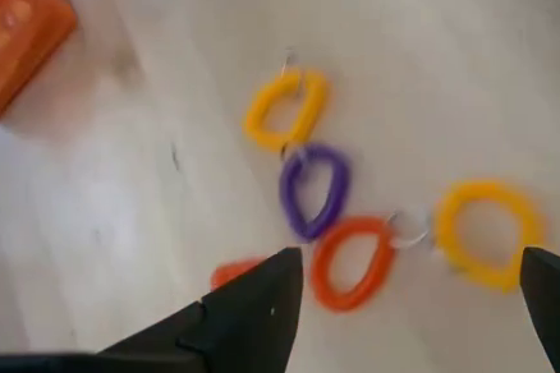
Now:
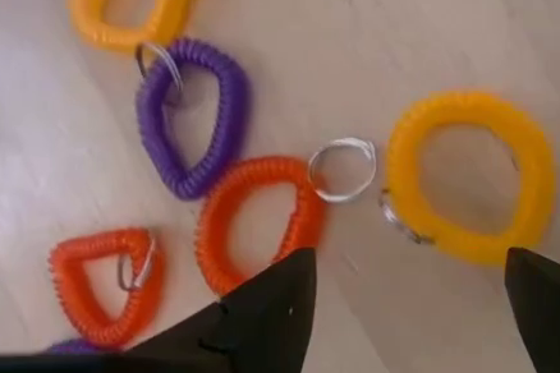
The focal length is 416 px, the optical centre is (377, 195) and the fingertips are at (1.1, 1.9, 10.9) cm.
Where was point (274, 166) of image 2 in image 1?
[363, 221]
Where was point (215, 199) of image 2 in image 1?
[323, 241]
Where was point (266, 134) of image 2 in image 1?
[360, 201]
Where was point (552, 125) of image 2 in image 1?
[542, 201]
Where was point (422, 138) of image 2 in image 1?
[459, 205]
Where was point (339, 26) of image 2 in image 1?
[410, 134]
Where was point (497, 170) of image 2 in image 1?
[507, 229]
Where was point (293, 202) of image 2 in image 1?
[375, 246]
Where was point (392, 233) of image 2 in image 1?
[438, 270]
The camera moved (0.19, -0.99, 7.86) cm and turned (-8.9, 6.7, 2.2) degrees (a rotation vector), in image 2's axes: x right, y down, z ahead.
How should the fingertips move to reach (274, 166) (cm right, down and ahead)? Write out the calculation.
Same point in image 1: (363, 221)
Lens distortion: small
Without the rotation = (363, 221) rotated by (8.9, -6.7, -2.2) degrees = (313, 158)
Disparity in x = 313 - 274 = 39 px
Pixels from centre = 313 - 377 = -64 px
Depth = (focal length · move right - pixels from centre · move ahead) / disparity = (416 · 0.19 - (-64) · 7.86) / 39 = (79.04 - (-503.04)) / 39 = 582.08 / 39 = 14.9 cm
Right of the camera = (x - centre x) · depth / focal length = (274 - 377) · 14.9 / 416 = -3.7 cm
Down from the camera = (y - centre y) · depth / focal length = (166 - 195) · 14.9 / 416 = -1.0 cm
From the fingertips = (right, down, depth) - fingertips = (-3.7, -1.0, 14.9) - (1.1, 1.9, 10.9) = (-4.8, -2.9, 4.0) cm
Would the fingertips close on that exact spot? no
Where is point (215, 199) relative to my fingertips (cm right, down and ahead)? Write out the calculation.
Same point in image 1: (323, 241)
Lens distortion: small
Without the rotation = (323, 241) rotated by (8.9, -6.7, -2.2) degrees = (274, 179)
Disparity in x = 274 - 215 = 59 px
Pixels from centre = 274 - 377 = -103 px
Depth = (focal length · move right - pixels from centre · move ahead) / disparity = (416 · 0.19 - (-103) · 7.86) / 59 = (79.04 - (-809.58)) / 59 = 888.62 / 59 = 15.1 cm
Right of the camera = (x - centre x) · depth / focal length = (215 - 377) · 15.1 / 416 = -5.9 cm
Down from the camera = (y - centre y) · depth / focal length = (199 - 195) · 15.1 / 416 = 0.1 cm
From the fingertips = (right, down, depth) - fingertips = (-5.9, 0.1, 15.1) - (1.1, 1.9, 10.9) = (-7.0, -1.8, 4.2) cm
Would the fingertips close on that exact spot? no
